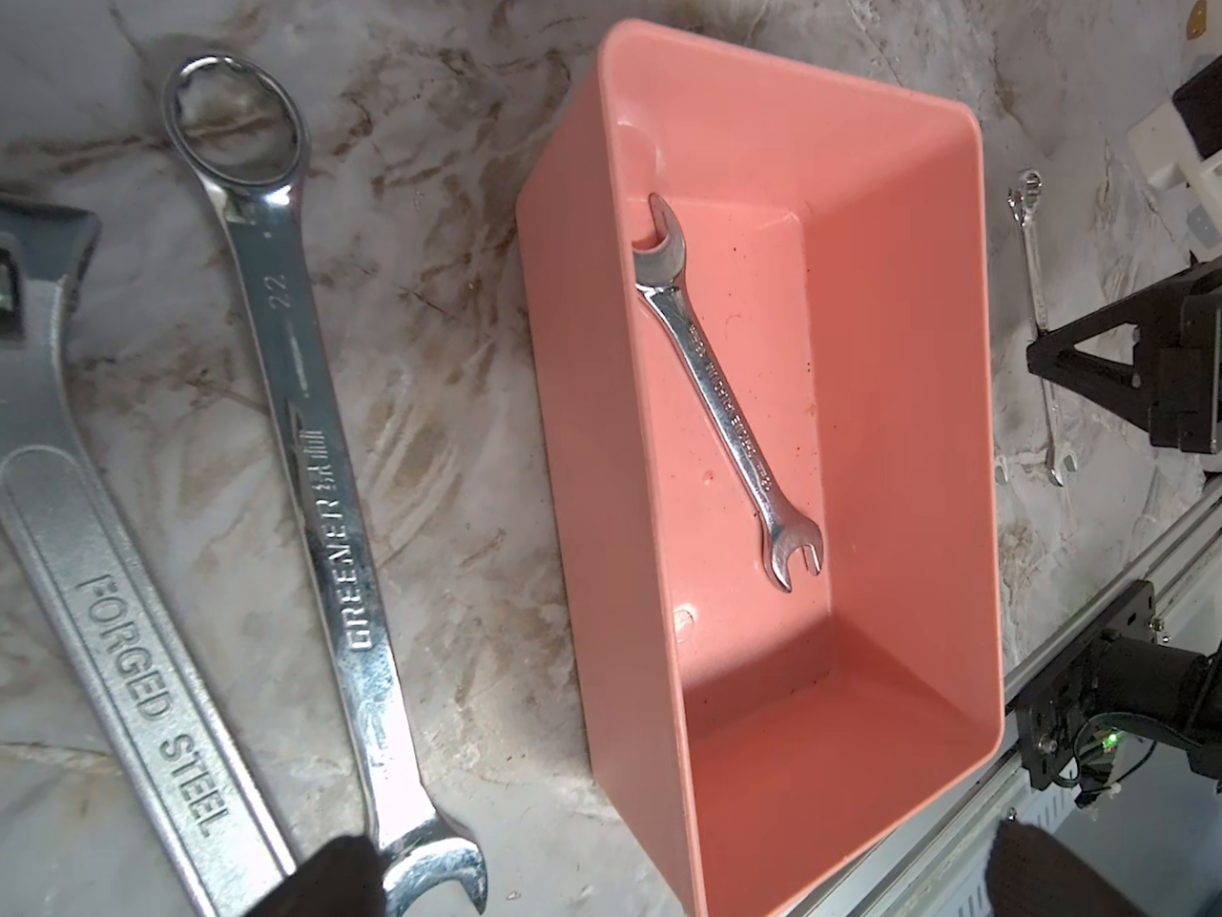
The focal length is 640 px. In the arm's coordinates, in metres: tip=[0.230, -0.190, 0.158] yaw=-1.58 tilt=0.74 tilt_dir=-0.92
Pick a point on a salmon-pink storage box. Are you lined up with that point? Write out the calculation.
Salmon-pink storage box: at (900, 658)
Spot straight below the gripper: (429, 645)
Error right in the picture ≈ 0.195 m
Error up in the picture ≈ -0.027 m
Picture right, in the arm's axes = (cos(yaw), sin(yaw)) = (cos(-1.58), sin(-1.58)) = (-0.009, -1.000)
Picture up, in the arm's axes = (-sin(yaw), cos(yaw)) = (1.000, -0.009)
Move = error right · picture right + error up · picture up = 0.195 · (-0.009, -1.000) + (-0.027) · (1.000, -0.009) = (-0.029, -0.195) m
New position = tip + move = (0.230, -0.190) + (-0.029, -0.195) = (0.201, -0.385) m
Distance to move = √((-0.029)² + (-0.195)²) = 0.197 m
Lined up (within 0.02 m)? 0.197 ≥ 0.02, so no
